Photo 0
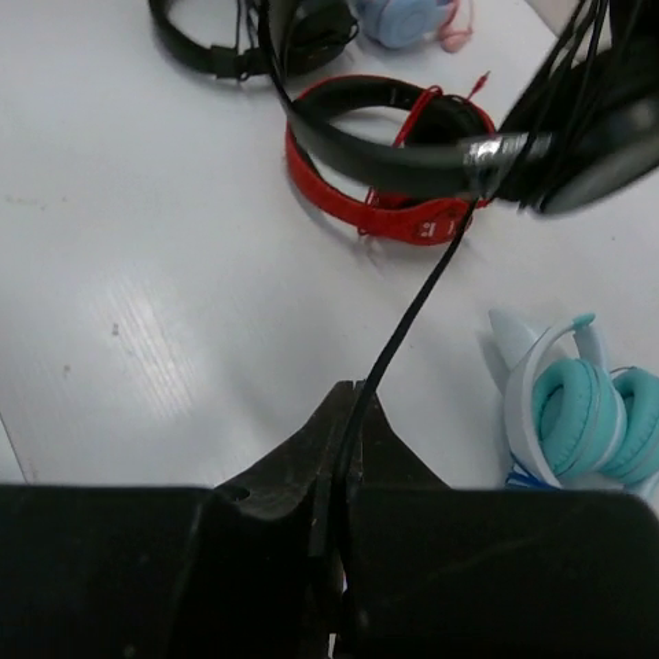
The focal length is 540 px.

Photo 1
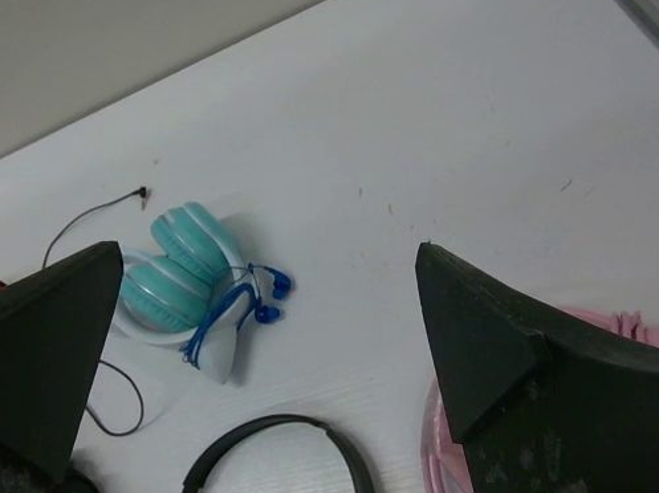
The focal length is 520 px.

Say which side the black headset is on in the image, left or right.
Left

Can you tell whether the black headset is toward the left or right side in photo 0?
Right

